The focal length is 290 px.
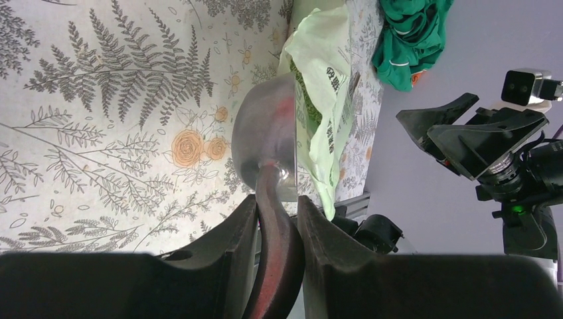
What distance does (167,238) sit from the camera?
30.0cm

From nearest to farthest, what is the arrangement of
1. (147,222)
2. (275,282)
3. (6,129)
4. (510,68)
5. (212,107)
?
(275,282) < (6,129) < (147,222) < (212,107) < (510,68)

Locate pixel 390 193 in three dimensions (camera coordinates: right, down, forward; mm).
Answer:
(329, 95, 869)

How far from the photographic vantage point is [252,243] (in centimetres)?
11.3

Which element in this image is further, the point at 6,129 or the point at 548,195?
the point at 548,195

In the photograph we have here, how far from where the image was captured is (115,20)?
217 mm

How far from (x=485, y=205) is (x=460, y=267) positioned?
86.7cm

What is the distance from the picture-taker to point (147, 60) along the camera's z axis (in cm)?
24.4

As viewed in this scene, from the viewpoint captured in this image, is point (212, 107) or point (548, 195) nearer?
point (212, 107)

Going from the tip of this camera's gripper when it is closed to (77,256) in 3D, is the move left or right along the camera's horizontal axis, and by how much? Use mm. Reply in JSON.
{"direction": "left", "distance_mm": 22}

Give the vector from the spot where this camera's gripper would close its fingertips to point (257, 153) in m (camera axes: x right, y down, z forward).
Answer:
(-0.012, -0.024, 0.011)

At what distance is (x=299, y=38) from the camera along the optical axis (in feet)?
0.802

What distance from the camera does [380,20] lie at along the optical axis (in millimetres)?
669

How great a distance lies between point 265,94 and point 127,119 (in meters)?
0.141

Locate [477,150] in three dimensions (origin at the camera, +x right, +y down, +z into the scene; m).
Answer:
(0.224, -0.014, 0.326)

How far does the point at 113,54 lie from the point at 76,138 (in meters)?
0.071

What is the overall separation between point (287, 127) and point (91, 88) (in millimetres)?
161

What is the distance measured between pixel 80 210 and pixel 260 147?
169mm

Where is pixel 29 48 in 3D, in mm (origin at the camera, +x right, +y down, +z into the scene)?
(-162, -73, 180)

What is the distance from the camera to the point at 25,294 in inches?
1.19

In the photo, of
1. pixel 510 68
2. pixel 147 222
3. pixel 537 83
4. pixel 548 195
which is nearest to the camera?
pixel 147 222

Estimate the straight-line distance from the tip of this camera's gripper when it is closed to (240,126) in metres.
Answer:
0.049

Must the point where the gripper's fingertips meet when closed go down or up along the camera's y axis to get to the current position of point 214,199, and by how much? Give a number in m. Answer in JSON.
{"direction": "down", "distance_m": 0.026}

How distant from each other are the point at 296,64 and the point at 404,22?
1.806 ft

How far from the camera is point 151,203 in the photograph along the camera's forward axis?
0.901 ft

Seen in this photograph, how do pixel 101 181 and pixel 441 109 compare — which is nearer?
pixel 101 181

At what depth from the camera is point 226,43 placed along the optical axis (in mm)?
310
